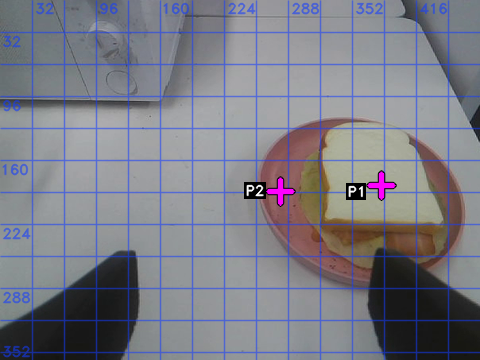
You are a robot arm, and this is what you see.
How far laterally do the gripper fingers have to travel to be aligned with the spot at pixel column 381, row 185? right 12.8cm
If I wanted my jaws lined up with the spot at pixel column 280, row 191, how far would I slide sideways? right 3.5cm
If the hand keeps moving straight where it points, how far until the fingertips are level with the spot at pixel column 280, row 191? roughly 29.6cm
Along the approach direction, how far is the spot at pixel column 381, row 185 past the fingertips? roughly 25.2cm
